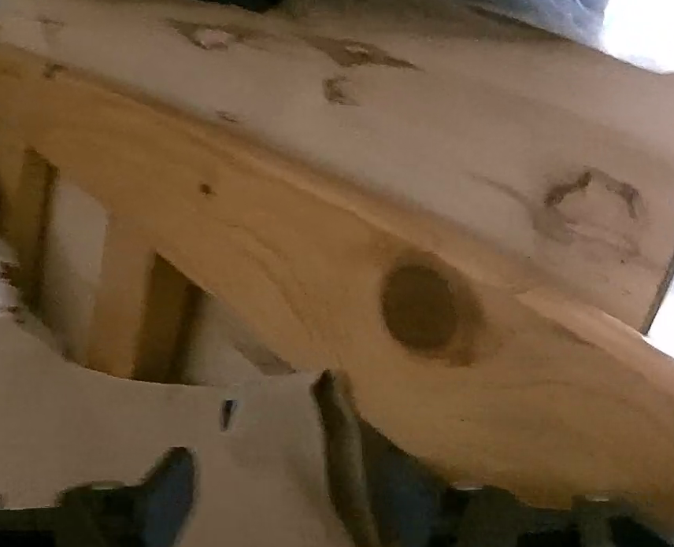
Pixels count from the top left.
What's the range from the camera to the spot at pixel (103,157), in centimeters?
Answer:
25.7 centimeters.
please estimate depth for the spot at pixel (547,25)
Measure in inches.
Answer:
5.4 inches.
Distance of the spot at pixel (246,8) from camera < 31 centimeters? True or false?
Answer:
True.
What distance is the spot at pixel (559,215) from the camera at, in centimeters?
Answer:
16.1 centimeters.
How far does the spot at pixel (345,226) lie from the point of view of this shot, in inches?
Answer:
6.5 inches.
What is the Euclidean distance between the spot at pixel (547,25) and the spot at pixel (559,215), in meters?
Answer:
0.054 meters.
